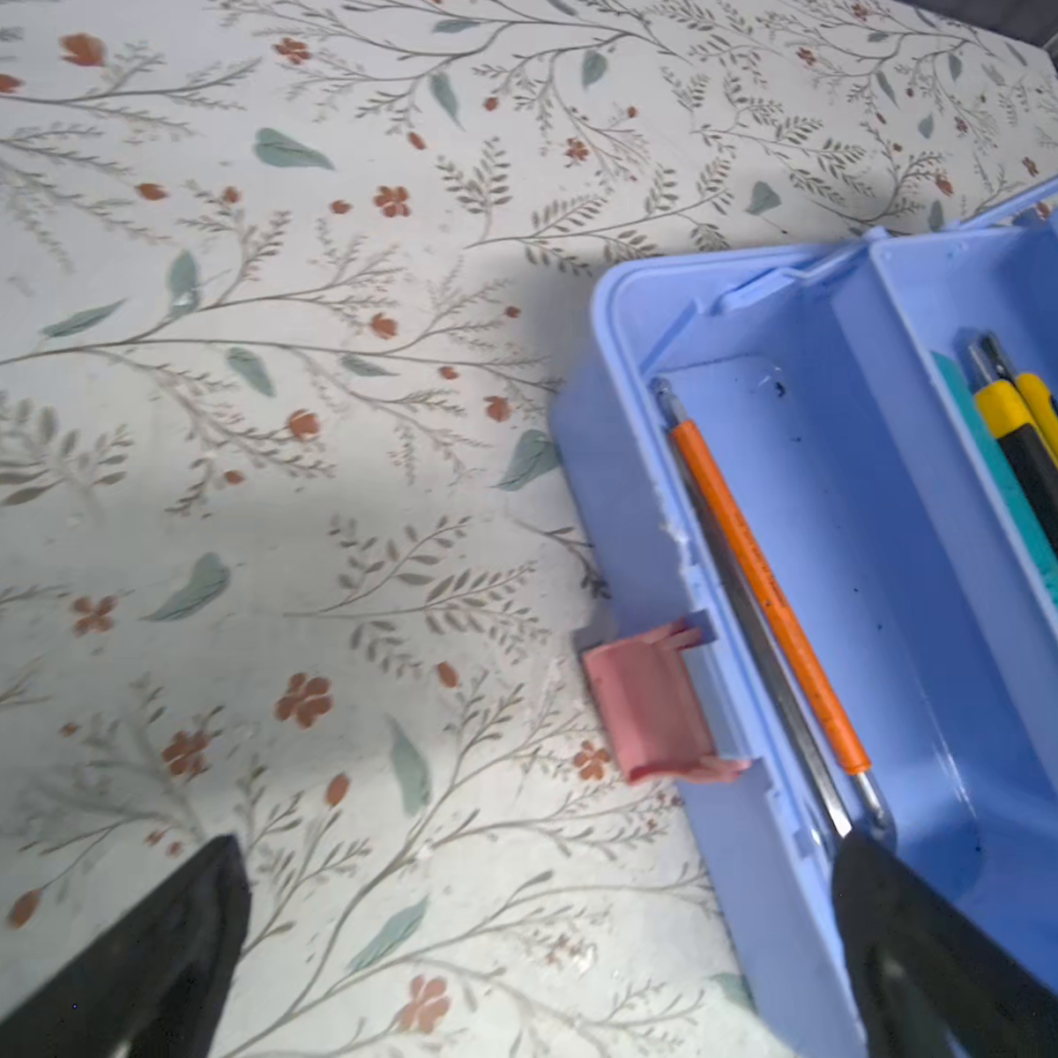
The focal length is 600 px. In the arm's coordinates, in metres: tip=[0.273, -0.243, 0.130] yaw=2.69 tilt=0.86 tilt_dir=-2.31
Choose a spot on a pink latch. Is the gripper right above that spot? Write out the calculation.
Pink latch: pixel (639, 677)
Where the gripper would land: (419, 816)
Gap right in the image ≈ 0.071 m
Gap up in the image ≈ 0.042 m
Image right, in the arm's axes = (cos(yaw), sin(yaw)) = (cos(2.69), sin(2.69)) = (-0.900, 0.436)
Image up, in the arm's axes = (-sin(yaw), cos(yaw)) = (-0.436, -0.900)
Move = gap right × image right + gap up × image up = 0.071 × (-0.900, 0.436) + 0.042 × (-0.436, -0.900) = (-0.082, -0.007) m
New position = tip + move = (0.273, -0.243) + (-0.082, -0.007) = (0.191, -0.250) m
Length of the move = √((-0.082)² + (-0.007)²) = 0.082 m
Lined up (within 0.02 m)? 0.082 ≥ 0.02, so no
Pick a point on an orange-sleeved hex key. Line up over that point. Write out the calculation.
Orange-sleeved hex key: pixel (687, 435)
Where the gripper would land: (419, 816)
Gap right in the image ≈ 0.108 m
Gap up in the image ≈ 0.146 m
Image right, in the arm's axes = (cos(yaw), sin(yaw)) = (cos(2.69), sin(2.69)) = (-0.900, 0.436)
Image up, in the arm's axes = (-sin(yaw), cos(yaw)) = (-0.436, -0.900)
Move = gap right × image right + gap up × image up = 0.108 × (-0.900, 0.436) + 0.146 × (-0.436, -0.900) = (-0.161, -0.084) m
New position = tip + move = (0.273, -0.243) + (-0.161, -0.084) = (0.112, -0.327) m
Length of the move = √((-0.161)² + (-0.084)²) = 0.182 m
Lined up before moving (within 0.02 m)? 0.182 ≥ 0.02, so no
